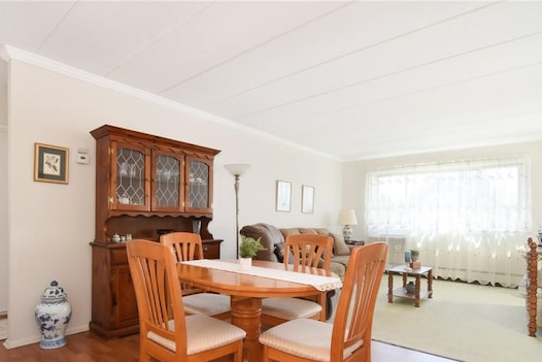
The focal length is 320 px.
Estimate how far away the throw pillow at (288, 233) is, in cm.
519.7
